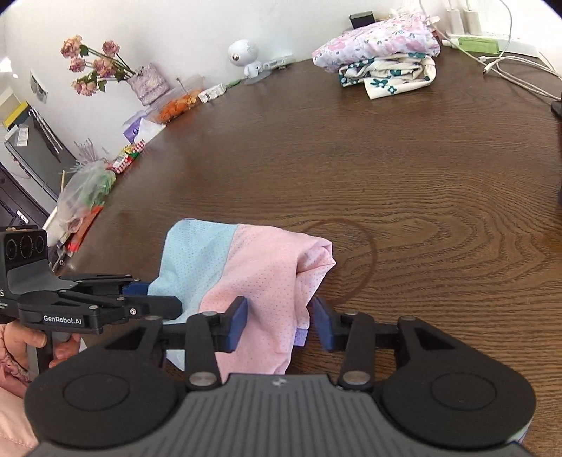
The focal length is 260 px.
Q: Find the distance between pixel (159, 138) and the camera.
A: 709 millimeters.
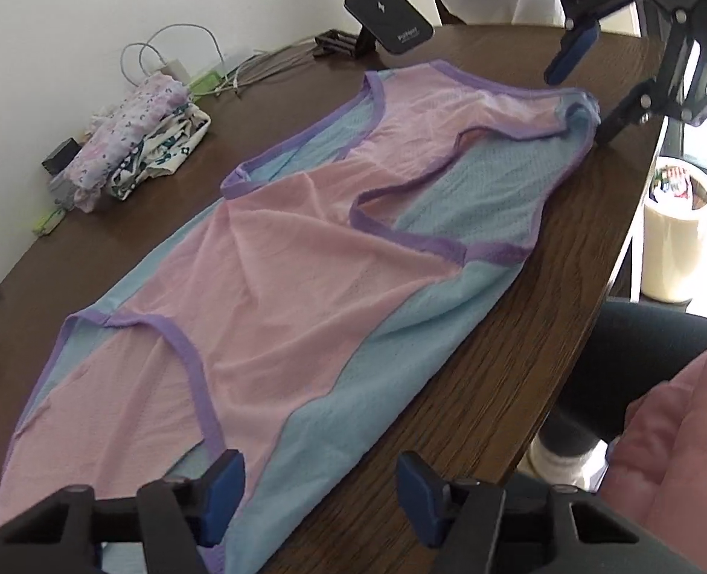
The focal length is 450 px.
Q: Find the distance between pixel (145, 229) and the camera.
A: 422 millimeters.
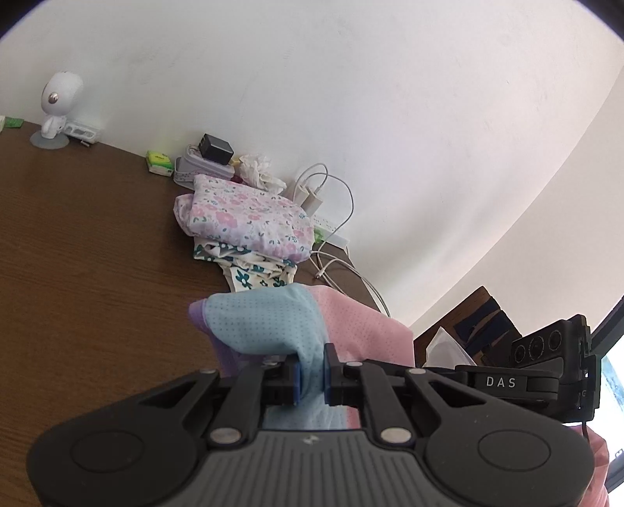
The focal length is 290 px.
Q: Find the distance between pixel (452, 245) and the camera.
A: 1023 millimeters.
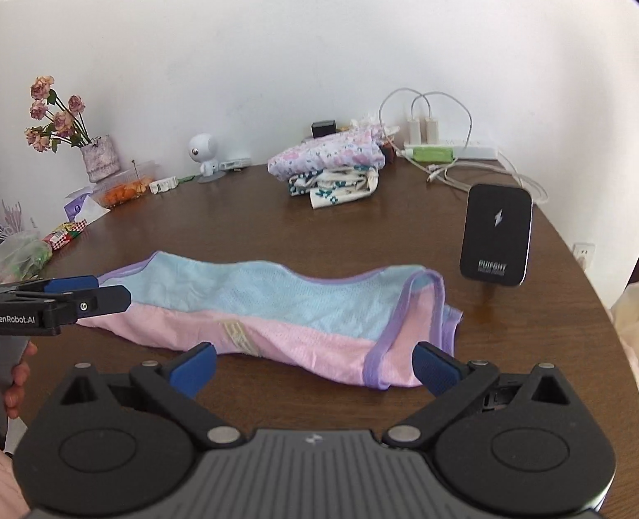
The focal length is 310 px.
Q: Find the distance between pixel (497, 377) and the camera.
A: 74 millimeters.
